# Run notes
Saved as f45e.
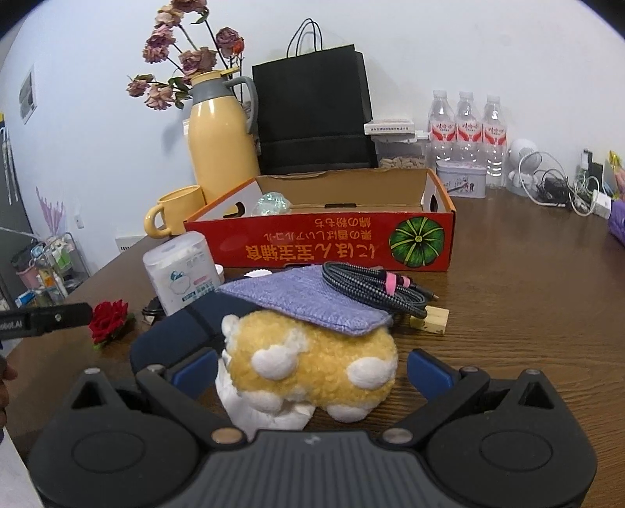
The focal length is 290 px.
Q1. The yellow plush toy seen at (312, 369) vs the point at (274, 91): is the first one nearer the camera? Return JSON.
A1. {"estimate": true}

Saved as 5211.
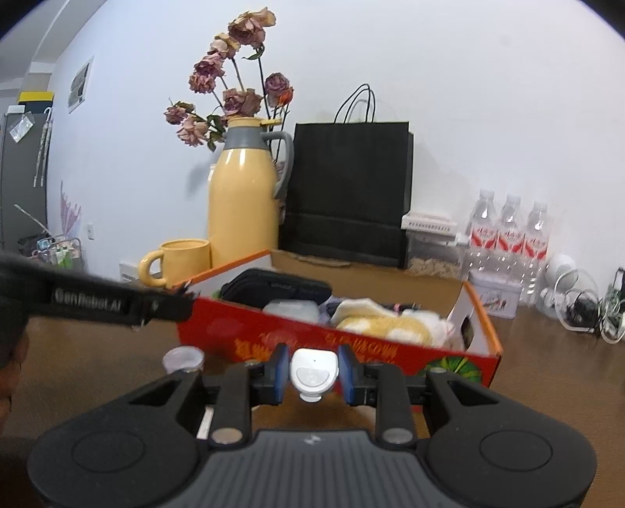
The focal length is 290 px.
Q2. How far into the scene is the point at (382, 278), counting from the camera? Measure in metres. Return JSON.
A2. {"estimate_m": 0.443}

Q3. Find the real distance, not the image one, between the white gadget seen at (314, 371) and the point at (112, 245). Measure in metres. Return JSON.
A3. {"estimate_m": 1.451}

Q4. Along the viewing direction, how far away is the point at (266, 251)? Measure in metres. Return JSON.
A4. {"estimate_m": 0.488}

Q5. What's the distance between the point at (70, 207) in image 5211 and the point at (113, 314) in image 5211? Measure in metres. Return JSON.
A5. {"estimate_m": 2.010}

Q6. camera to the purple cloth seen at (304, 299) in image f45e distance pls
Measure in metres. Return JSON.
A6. {"estimate_m": 0.164}

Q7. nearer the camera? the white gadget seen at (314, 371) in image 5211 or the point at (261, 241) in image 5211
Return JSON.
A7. {"estimate": "white gadget seen at (314, 371) in image 5211"}

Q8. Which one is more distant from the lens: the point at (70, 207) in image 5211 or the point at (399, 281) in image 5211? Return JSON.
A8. {"estimate": "point at (70, 207) in image 5211"}

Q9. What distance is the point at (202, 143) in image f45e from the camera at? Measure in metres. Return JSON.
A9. {"estimate_m": 0.502}

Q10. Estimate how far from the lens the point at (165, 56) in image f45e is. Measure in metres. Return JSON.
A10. {"estimate_m": 0.487}

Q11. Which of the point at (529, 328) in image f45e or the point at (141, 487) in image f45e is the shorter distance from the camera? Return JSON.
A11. {"estimate": "point at (141, 487) in image f45e"}

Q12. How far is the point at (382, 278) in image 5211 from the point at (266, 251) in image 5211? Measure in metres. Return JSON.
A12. {"estimate_m": 0.197}

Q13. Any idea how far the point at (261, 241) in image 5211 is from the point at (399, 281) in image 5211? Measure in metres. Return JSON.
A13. {"estimate_m": 0.255}

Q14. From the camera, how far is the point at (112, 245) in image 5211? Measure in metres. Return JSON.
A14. {"estimate_m": 1.165}

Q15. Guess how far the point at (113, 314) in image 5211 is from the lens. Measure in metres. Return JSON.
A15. {"estimate_m": 0.113}

